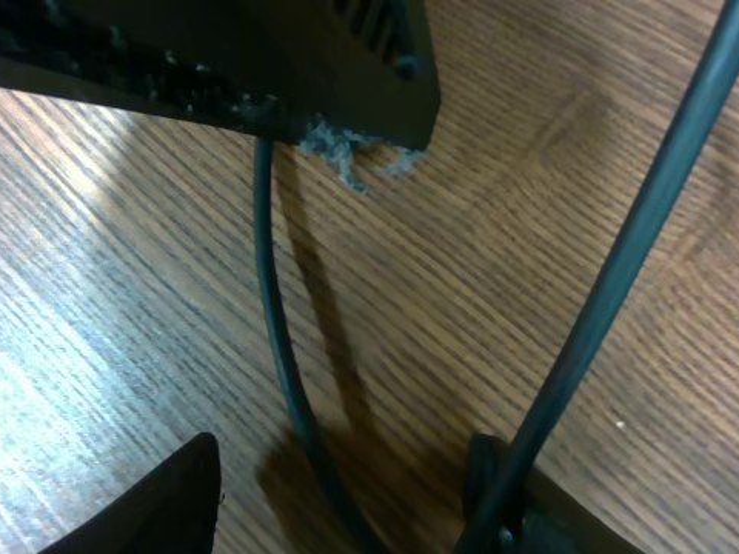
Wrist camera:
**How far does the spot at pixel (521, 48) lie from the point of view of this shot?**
11.5 cm

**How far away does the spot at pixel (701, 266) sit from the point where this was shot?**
10.2 cm

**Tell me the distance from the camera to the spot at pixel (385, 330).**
10.7 cm

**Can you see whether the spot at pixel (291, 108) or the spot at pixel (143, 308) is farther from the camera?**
the spot at pixel (143, 308)

